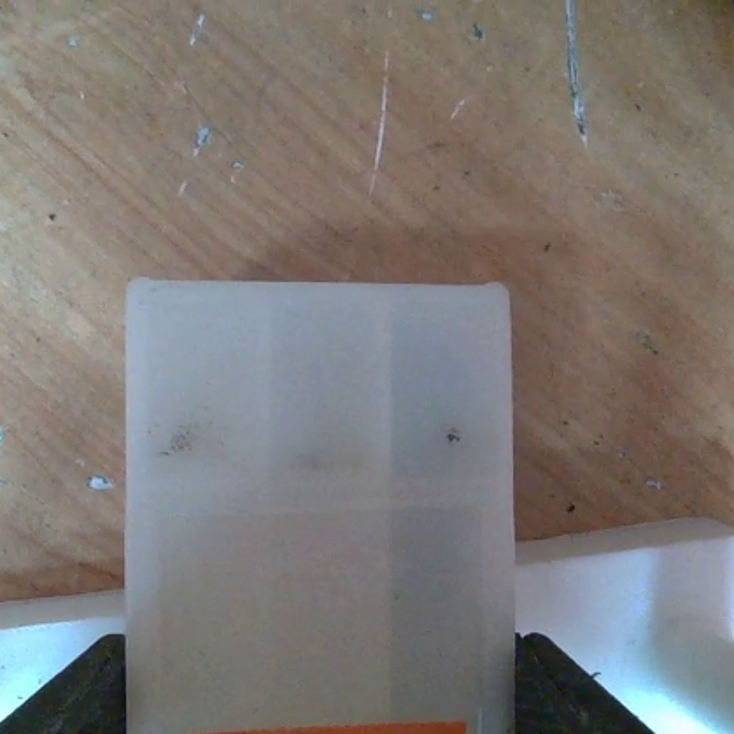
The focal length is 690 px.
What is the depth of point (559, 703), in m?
0.069
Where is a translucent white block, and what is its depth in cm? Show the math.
Location: (319, 526)
Opposite edges: (127, 560), (514, 560)
Size in pixels = 514 - 127 = 387 px
Real size ≈ 4.6 cm
Depth = focal length · real size / size in pixels = 690 · 4.6 / 387 = 8.2 cm
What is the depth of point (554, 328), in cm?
12.2
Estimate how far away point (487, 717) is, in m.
0.083
